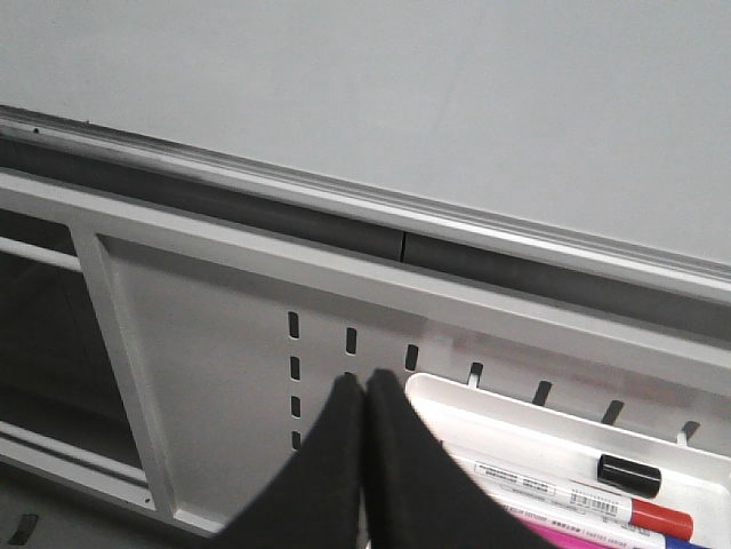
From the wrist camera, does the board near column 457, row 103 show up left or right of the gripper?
right
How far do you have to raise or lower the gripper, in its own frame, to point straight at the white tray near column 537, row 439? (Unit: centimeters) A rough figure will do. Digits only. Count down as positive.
15
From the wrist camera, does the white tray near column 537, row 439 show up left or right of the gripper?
right
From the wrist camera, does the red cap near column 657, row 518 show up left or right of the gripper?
right
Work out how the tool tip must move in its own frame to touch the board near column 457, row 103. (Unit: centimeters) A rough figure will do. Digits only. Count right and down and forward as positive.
(4, -5, 15)
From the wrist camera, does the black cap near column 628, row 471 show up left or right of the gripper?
right
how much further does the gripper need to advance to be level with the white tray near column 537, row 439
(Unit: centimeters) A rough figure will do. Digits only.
18
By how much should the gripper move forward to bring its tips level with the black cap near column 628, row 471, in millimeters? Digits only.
158
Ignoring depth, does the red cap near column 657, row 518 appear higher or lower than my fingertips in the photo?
lower
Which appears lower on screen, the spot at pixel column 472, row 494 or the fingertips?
the spot at pixel column 472, row 494
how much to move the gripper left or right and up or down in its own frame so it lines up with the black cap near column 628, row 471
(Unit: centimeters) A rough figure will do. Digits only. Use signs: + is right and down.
(15, 15)
